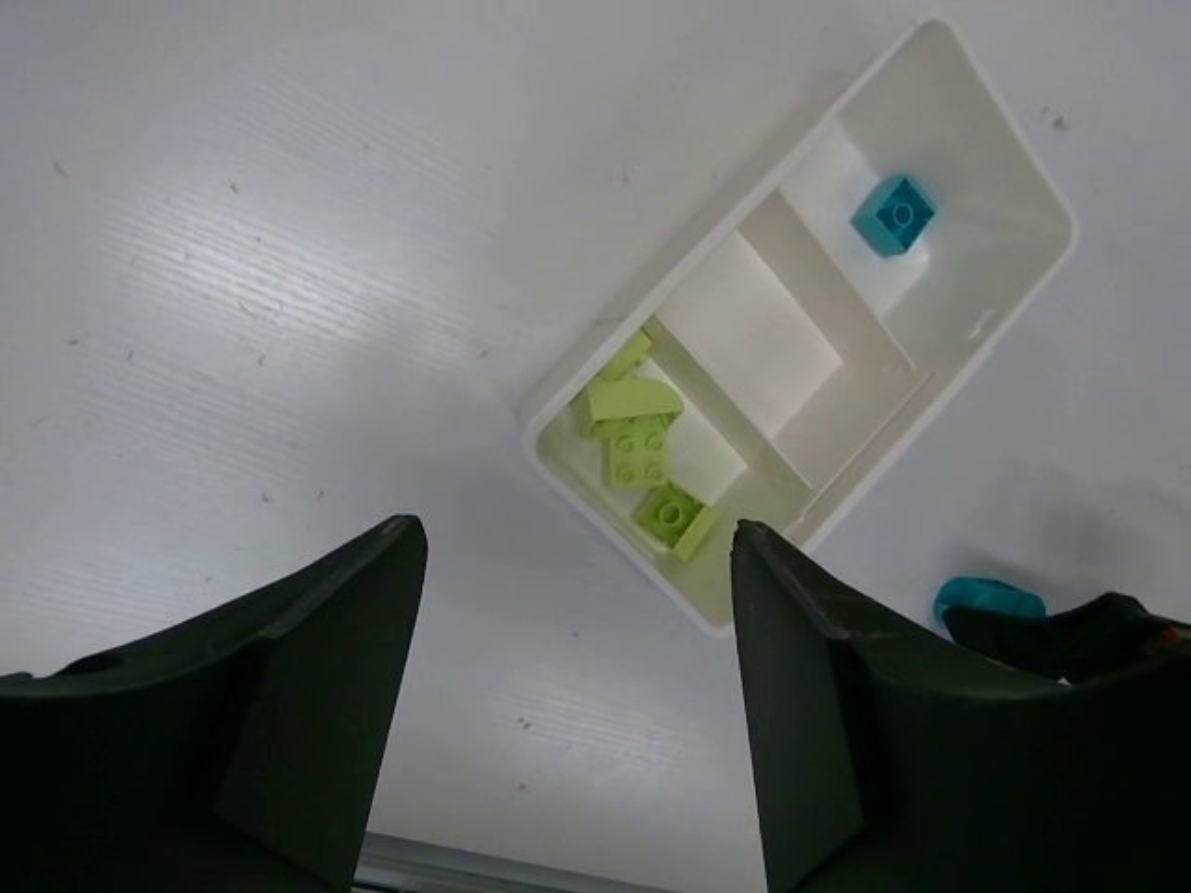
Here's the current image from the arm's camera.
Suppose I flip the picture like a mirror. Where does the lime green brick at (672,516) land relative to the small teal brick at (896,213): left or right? Right.
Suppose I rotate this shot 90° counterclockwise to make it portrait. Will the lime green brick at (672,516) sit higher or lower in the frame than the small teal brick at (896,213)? Lower.
